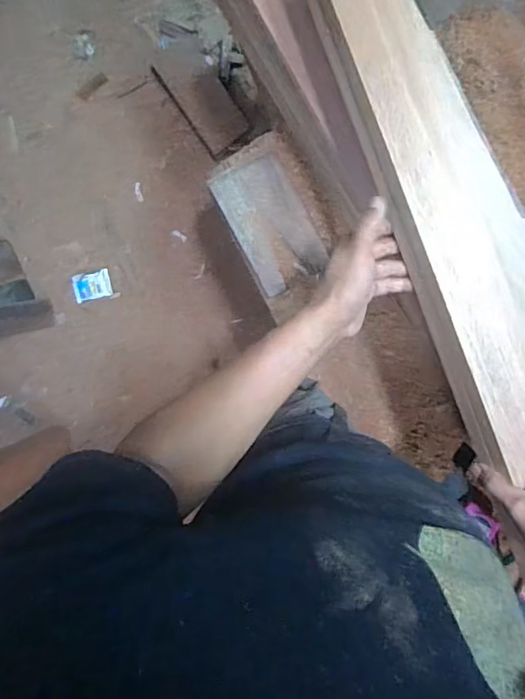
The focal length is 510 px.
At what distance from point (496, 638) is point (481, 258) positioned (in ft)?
1.190

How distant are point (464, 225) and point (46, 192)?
4.016ft

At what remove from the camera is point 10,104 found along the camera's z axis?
4.430 feet

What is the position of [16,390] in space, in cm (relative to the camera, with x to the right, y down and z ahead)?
(-72.8, 12.1, 149.3)

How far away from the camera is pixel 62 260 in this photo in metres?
1.429

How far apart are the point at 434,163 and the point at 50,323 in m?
1.224

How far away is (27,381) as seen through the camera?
1.501m

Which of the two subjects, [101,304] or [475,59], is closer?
[475,59]

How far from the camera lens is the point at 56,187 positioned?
4.595 ft

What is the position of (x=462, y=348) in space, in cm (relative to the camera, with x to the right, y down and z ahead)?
(20.3, -0.1, 53.0)

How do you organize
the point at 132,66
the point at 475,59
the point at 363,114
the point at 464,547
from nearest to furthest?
the point at 464,547 < the point at 363,114 < the point at 475,59 < the point at 132,66

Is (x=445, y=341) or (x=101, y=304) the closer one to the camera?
(x=445, y=341)

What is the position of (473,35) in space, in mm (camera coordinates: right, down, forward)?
(465, -693, 1135)

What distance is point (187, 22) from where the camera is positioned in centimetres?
130.5

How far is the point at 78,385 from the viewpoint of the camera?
1.560 metres

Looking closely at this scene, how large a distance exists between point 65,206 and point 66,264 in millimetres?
159

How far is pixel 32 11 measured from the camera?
1326 millimetres

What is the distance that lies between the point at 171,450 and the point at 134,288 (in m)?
1.068

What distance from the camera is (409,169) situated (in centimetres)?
52.7

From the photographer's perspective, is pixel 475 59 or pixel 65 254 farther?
pixel 65 254

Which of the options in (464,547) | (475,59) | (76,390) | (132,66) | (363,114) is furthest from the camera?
(76,390)

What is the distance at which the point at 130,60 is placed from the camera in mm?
1332

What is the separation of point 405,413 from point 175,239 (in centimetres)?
83.7
